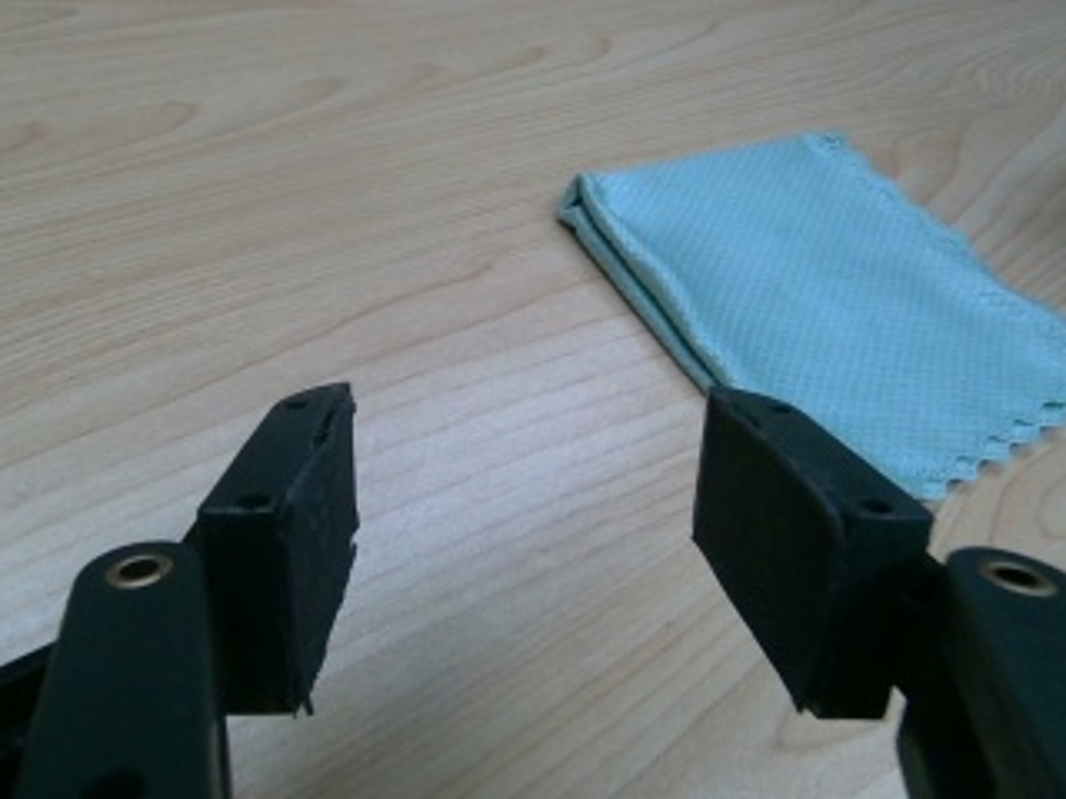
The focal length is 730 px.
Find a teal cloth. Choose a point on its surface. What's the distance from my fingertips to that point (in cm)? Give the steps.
Where the fingertips would meet: at (518, 448), depth ≈ 11.4 cm
Teal cloth: at (811, 294), depth ≈ 21.0 cm
Ahead = object depth - fingertip depth = 21.0 - 11.4 = 9.6 cm
Right of the fingertips ≈ 9.3 cm
Down from the fingertips ≈ -3.8 cm
Total distance = √(ahead² + right² + down²) = √(9.6² + 9.3² + (-3.8)²) = 13.9 cm
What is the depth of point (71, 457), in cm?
14.3
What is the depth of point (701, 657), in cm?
14.0
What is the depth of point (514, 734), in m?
0.126
